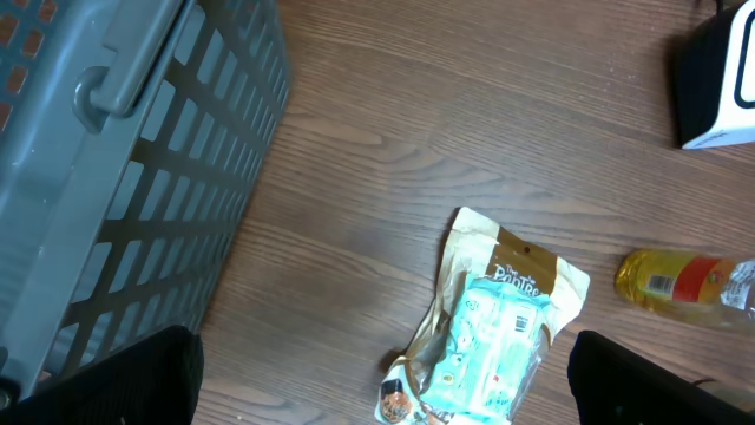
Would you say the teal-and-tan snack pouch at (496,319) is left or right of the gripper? right
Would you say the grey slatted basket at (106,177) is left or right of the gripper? left
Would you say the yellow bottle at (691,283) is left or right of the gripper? right
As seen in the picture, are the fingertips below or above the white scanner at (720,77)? below
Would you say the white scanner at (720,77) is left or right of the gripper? right
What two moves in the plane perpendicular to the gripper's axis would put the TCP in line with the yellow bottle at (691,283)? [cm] right by 25.7 centimetres and down by 11.7 centimetres
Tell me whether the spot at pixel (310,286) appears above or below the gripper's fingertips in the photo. above
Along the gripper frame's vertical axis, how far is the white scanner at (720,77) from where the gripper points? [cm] up by 3.2 centimetres
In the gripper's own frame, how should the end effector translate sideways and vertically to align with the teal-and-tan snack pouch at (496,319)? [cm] right by 10.4 centimetres and down by 16.0 centimetres
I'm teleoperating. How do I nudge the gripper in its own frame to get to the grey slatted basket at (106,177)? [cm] left by 9.9 centimetres, up by 2.2 centimetres and forward by 6.0 centimetres
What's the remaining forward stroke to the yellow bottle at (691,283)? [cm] 18.4 centimetres
